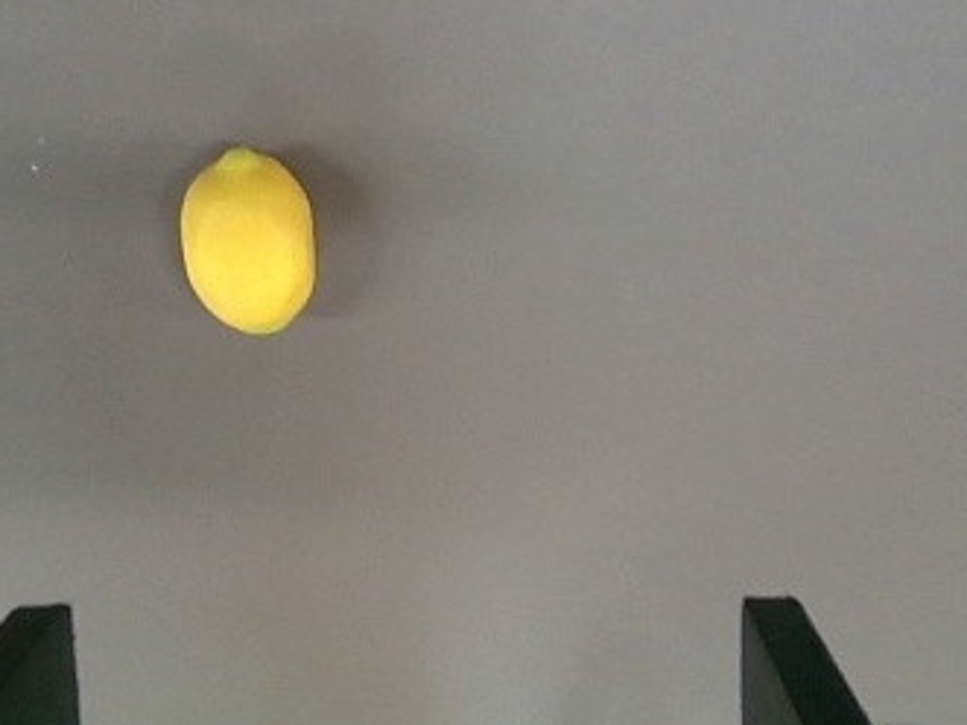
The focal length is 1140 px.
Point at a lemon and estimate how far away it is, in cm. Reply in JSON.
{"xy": [246, 220], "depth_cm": 52.1}
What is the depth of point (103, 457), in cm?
61.4
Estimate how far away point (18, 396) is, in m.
0.602
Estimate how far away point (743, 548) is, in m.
0.636
